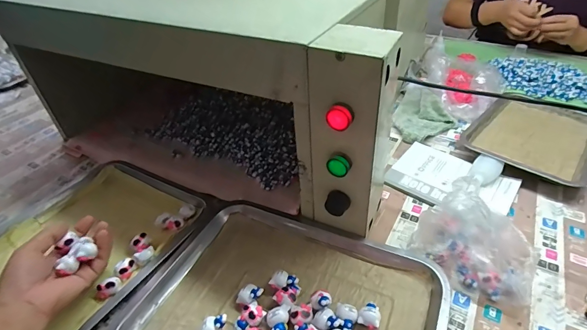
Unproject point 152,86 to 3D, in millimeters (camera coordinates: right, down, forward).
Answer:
(-307, -172, 787)

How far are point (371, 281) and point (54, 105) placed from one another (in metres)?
0.72

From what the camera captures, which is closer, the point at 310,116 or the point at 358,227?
the point at 310,116

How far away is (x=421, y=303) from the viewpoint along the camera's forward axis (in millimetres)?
407

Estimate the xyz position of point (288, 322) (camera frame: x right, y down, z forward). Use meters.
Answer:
(-0.005, 0.179, 0.395)

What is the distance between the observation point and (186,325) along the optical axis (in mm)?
420

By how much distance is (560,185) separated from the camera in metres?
0.54

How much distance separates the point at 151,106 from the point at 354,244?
1.751 ft

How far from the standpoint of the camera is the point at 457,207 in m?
0.41

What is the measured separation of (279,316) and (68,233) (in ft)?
0.93

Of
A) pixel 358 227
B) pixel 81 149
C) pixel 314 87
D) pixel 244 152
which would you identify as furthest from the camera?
pixel 81 149

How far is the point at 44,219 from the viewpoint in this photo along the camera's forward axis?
22.62 inches

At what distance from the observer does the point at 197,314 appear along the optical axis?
0.43 meters

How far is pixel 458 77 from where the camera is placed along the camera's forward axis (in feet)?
2.74

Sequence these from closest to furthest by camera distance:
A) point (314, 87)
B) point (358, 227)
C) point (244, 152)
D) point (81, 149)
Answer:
point (314, 87), point (358, 227), point (244, 152), point (81, 149)

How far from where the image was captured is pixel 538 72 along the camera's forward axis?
78.3cm

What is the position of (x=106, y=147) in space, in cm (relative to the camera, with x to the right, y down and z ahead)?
(-38.4, -3.6, 74.9)

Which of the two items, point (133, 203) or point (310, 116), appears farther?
point (133, 203)

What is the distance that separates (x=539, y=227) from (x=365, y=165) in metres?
0.31

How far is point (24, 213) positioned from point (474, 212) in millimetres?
668

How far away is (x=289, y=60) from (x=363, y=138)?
11.7 cm

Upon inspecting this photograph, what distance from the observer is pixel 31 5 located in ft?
2.23

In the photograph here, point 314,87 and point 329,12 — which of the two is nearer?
point 314,87
